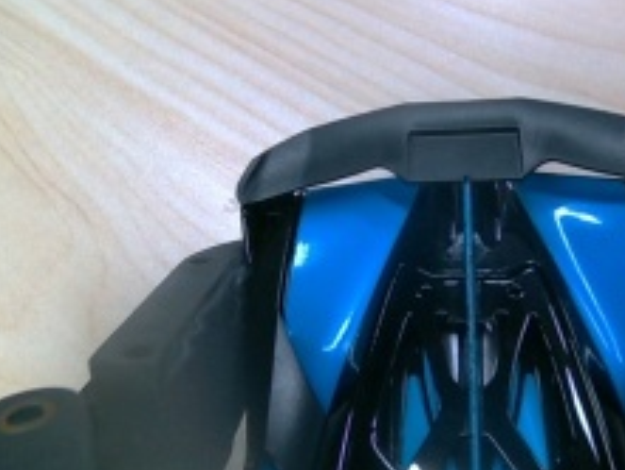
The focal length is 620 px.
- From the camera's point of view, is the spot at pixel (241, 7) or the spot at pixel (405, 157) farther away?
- the spot at pixel (241, 7)
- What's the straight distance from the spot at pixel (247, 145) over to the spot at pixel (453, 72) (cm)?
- 5.0 cm
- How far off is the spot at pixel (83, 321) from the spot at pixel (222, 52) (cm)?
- 7.3 cm
